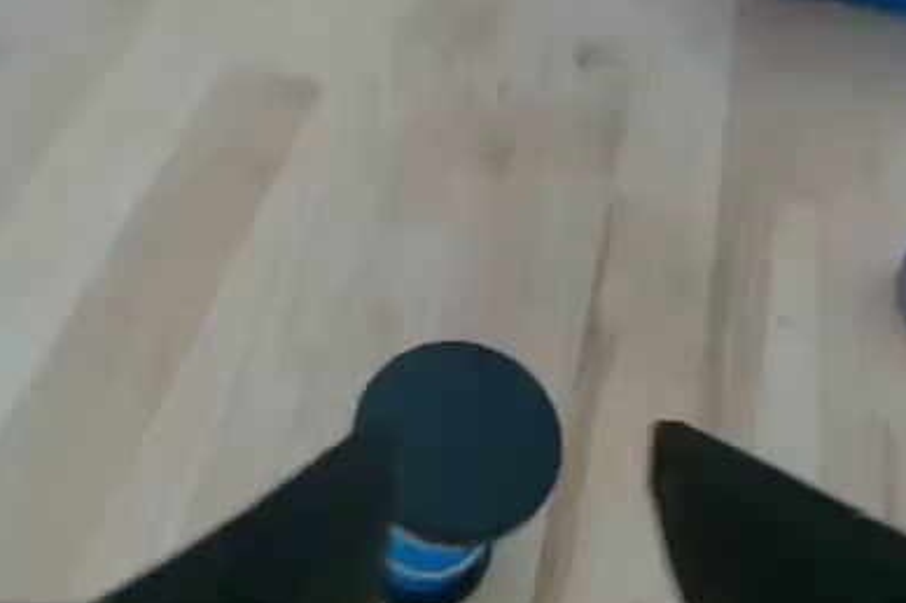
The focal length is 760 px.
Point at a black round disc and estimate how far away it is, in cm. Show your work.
Pixel: (454, 400)
Edges: (422, 347), (506, 532)
Size in the image = sqrt((506 - 422)^2 + (532 - 347)^2) = 203 px
True size ≈ 4.3 cm
Depth = focal length * true size / size in the image = 760 * 4.3 / 203 = 16.1 cm
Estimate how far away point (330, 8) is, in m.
0.38
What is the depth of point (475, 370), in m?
0.17
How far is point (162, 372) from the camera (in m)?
0.27
